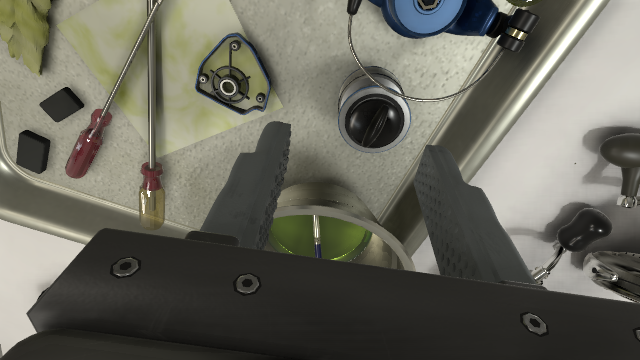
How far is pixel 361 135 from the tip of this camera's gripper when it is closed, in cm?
3.3

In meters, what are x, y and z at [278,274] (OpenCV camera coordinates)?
(-0.007, 0.017, 0.062)

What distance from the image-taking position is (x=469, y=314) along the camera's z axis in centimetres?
6.0

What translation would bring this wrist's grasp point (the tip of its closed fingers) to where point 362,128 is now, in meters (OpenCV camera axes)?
(0.007, -0.015, 0.028)

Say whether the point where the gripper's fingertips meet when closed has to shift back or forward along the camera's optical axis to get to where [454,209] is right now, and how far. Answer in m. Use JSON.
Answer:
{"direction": "back", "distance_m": 0.042}

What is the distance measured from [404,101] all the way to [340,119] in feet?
0.110

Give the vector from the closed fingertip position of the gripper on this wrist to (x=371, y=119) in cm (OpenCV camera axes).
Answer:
(1.1, -1.9, 2.5)

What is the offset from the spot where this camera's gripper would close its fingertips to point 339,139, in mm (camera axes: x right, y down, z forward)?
(-2, -15, 79)

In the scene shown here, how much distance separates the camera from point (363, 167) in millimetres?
241

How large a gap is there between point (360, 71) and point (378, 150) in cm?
4.7

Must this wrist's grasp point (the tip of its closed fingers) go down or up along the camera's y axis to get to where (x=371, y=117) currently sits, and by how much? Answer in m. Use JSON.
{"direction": "up", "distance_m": 0.020}

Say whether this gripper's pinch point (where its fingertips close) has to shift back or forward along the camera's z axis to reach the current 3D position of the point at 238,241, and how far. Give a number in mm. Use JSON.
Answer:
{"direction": "back", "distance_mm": 70}

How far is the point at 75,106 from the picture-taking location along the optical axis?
222 mm

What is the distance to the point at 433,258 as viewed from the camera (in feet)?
0.947

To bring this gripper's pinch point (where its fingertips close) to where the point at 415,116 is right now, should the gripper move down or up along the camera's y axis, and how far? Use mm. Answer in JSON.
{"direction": "up", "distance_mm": 28}

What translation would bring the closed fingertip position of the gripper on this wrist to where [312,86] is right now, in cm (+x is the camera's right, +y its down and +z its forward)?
(-2.0, -4.6, 6.0)

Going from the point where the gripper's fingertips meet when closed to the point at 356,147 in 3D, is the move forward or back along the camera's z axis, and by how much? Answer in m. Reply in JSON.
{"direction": "forward", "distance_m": 0.039}

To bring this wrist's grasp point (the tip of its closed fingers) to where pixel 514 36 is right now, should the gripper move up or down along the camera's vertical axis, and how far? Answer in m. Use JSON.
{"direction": "up", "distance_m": 0.050}

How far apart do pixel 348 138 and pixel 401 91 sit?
0.132 feet

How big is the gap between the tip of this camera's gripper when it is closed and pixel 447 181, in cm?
4.3
